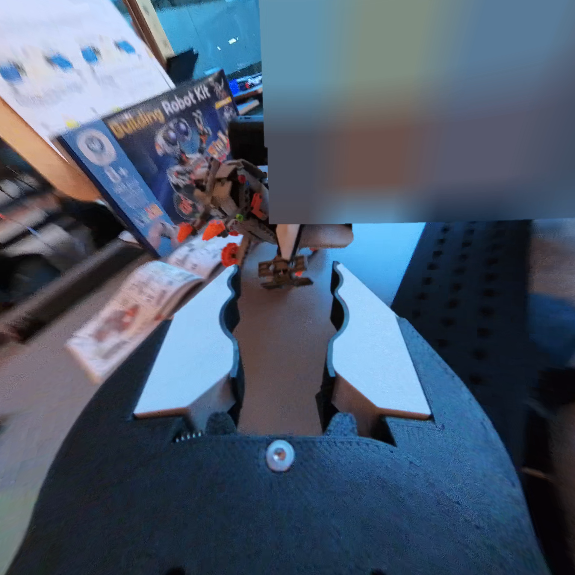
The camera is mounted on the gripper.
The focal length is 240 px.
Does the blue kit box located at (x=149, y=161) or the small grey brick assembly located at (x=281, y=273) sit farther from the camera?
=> blue kit box
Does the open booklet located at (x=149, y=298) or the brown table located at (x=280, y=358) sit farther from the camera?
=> open booklet
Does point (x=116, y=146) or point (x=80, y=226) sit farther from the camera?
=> point (x=80, y=226)
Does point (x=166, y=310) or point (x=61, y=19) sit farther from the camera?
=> point (x=61, y=19)
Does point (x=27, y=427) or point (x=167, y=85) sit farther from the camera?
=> point (x=167, y=85)
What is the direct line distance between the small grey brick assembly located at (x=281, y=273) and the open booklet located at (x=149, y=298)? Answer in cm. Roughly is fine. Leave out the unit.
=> 27
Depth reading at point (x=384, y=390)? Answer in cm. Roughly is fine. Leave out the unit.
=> 7
